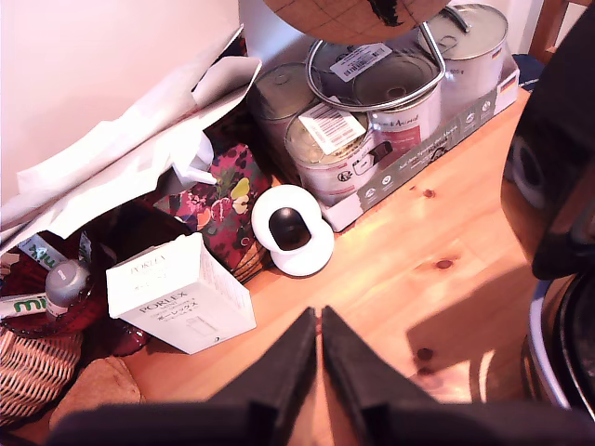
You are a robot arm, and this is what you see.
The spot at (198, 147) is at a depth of 411 mm.
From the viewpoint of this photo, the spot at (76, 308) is 453 mm away.
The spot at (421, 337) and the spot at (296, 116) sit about 282 mm from each other.
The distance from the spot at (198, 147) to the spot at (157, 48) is 215 mm.
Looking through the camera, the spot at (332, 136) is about 459 mm away.
